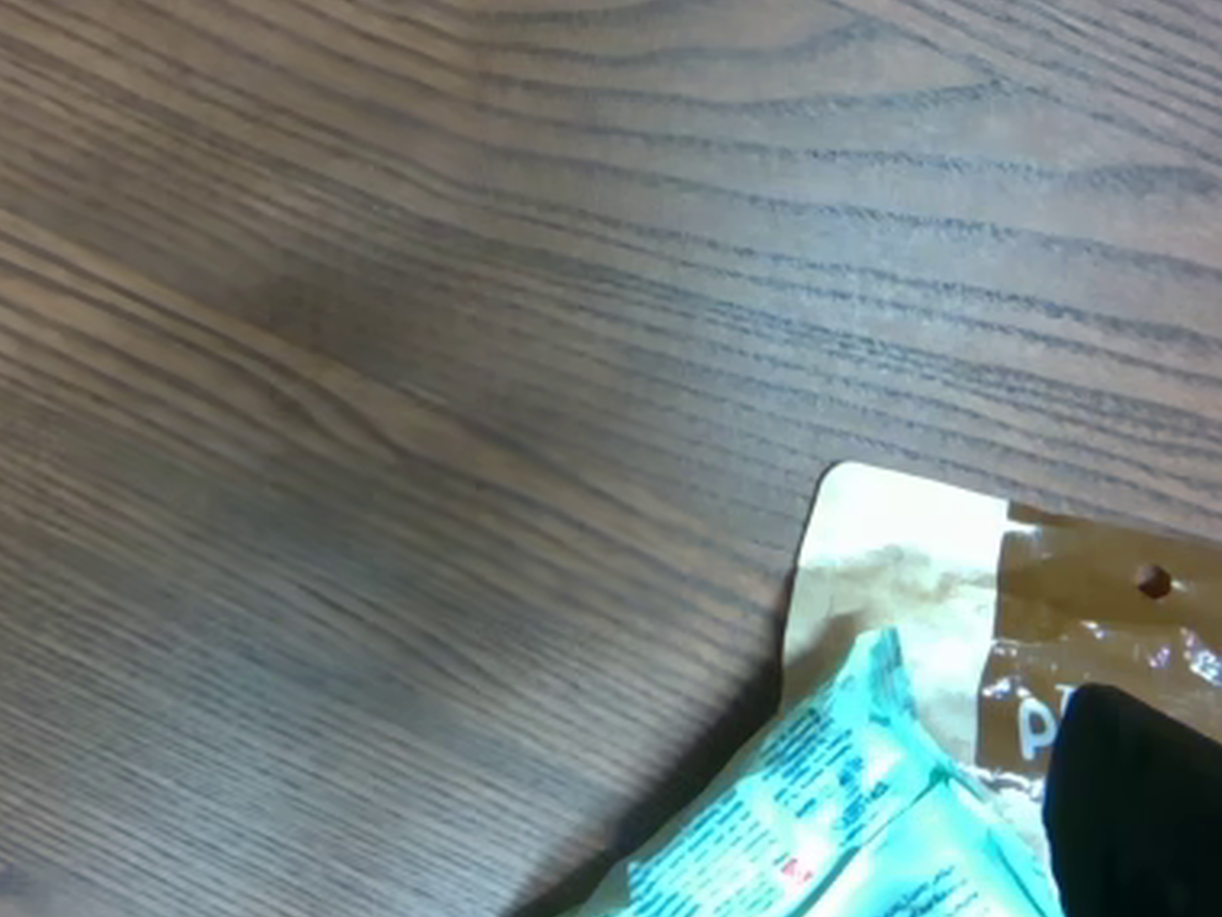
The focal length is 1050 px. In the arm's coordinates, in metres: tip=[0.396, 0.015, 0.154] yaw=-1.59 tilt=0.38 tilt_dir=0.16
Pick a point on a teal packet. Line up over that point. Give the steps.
Teal packet: at (844, 851)
Where the gripper would land: (520, 460)
Gap right in the image ≈ 0.072 m
Gap up in the image ≈ -0.078 m
Image right, in the arm's axes = (cos(yaw), sin(yaw)) = (cos(-1.59), sin(-1.59)) = (-0.019, -1.000)
Image up, in the arm's axes = (-sin(yaw), cos(yaw)) = (1.000, -0.019)
Move = gap right * image right + gap up * image up = 0.072 * (-0.019, -1.000) + (-0.078) * (1.000, -0.019) = (-0.079, -0.071) m
Target = tip + move = (0.396, 0.015) + (-0.079, -0.071) = (0.317, -0.056) m
Length of the move = sqrt((-0.079)^2 + (-0.071)^2) = 0.106 m
Lined up already (within 0.02 m)? 0.106 >= 0.02, so no
